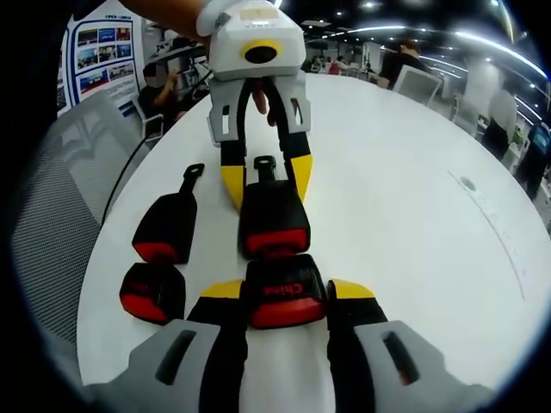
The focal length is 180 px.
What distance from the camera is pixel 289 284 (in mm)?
98

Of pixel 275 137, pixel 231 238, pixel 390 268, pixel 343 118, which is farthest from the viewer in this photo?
pixel 343 118

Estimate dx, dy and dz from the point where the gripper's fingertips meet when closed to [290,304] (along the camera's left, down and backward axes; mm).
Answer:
(-1, -7, 37)

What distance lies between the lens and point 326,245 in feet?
0.47

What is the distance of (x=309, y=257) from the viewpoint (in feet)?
0.39

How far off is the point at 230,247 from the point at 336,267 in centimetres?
8.6

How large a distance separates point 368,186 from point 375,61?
5.54m

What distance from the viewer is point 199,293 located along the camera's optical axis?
0.11 meters

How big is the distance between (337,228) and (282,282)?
0.08 m

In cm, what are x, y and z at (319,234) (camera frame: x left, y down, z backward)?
(-3.3, 2.6, -15.1)

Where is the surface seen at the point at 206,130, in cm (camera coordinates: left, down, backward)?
(16.0, -15.5, -34.2)

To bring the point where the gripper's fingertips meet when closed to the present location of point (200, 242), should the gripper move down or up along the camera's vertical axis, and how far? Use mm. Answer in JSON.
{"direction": "up", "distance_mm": 27}

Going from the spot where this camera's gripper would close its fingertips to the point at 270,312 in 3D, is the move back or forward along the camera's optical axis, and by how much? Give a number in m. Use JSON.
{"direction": "back", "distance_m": 0.039}

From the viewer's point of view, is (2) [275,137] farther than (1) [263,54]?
Yes

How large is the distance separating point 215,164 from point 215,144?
0.10m

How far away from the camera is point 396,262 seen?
124mm

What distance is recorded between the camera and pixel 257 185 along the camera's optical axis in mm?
163

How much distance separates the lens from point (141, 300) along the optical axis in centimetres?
7.9

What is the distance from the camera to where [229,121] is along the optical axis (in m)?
0.14

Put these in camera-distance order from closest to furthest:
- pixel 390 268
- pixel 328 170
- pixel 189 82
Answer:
1. pixel 390 268
2. pixel 328 170
3. pixel 189 82

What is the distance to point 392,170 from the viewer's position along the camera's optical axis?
0.22 metres

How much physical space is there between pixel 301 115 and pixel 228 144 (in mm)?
70

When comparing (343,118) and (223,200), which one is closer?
(223,200)

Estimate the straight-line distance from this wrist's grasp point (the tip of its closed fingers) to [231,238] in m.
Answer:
0.06

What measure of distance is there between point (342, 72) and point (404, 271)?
16.132 ft

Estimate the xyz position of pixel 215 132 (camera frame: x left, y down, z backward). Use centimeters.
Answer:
(5.8, -6.2, -14.5)

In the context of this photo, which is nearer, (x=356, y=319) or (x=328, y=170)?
(x=356, y=319)
